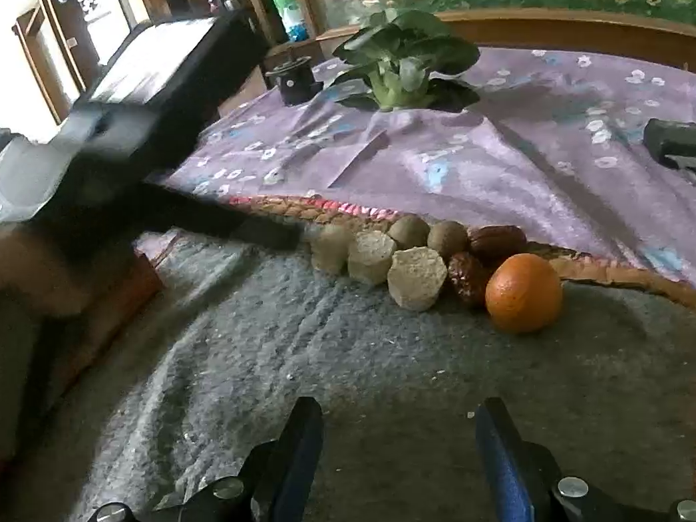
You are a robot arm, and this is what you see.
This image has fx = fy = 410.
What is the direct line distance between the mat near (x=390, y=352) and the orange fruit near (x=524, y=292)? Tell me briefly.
Straight-line distance, the mat to the orange fruit: 69 millimetres.

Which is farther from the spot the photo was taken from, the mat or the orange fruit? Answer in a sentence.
Comparing how far the mat and the orange fruit are from the camera, the farther is the mat.

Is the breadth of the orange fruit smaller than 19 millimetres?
no

